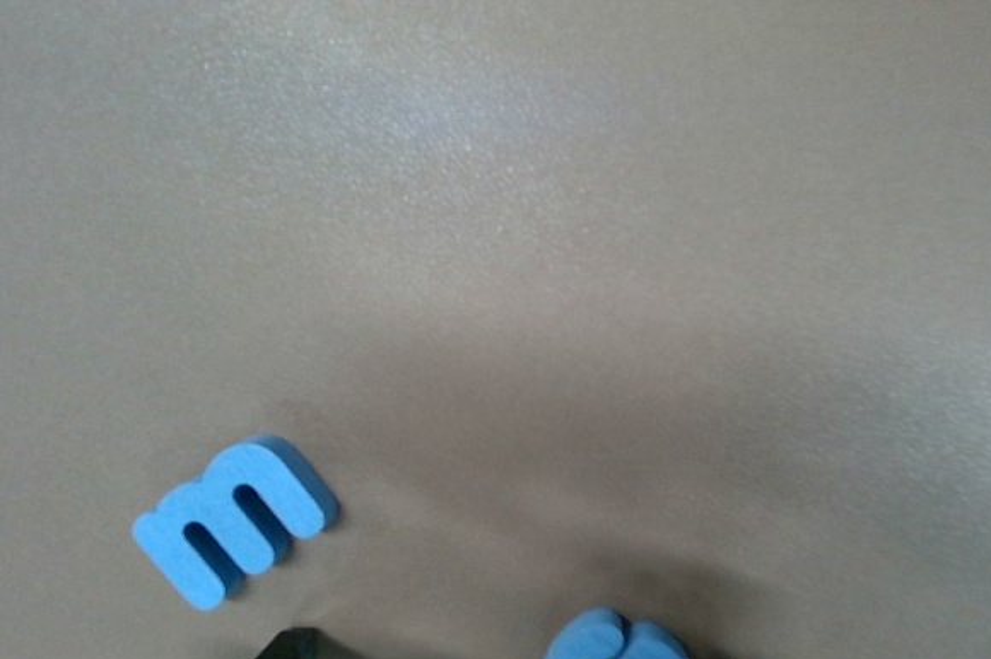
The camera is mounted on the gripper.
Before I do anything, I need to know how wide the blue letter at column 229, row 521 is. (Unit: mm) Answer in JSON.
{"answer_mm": 22}
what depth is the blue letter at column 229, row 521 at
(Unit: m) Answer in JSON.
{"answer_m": 0.133}
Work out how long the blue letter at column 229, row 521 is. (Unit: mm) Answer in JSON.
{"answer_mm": 38}
